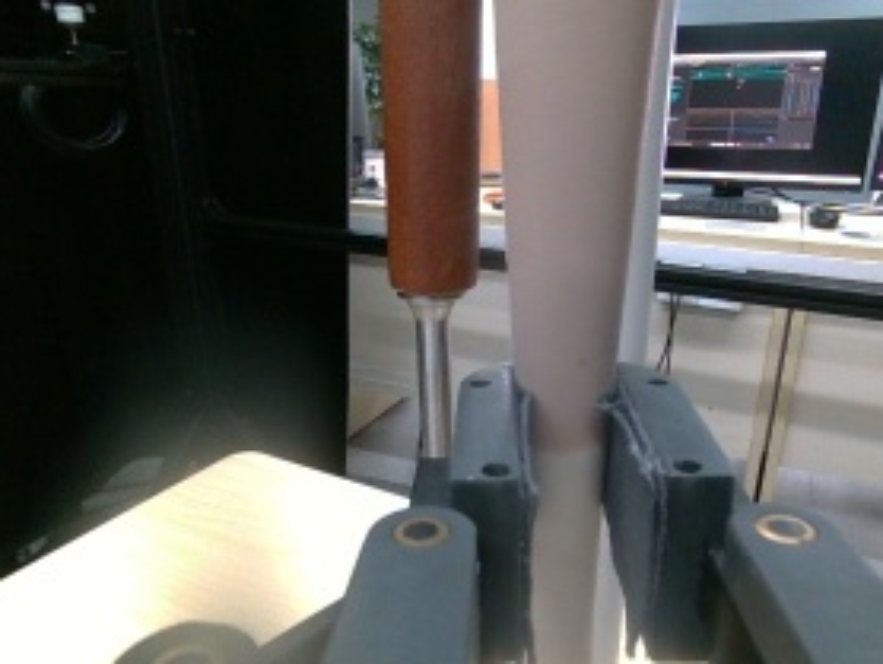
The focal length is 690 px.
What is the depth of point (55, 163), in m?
1.231
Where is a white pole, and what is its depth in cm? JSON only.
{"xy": [557, 157], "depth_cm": 8.1}
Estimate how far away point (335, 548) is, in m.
0.542
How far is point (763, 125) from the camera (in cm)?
152.2
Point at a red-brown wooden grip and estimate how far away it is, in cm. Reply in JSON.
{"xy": [414, 138], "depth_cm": 15.7}
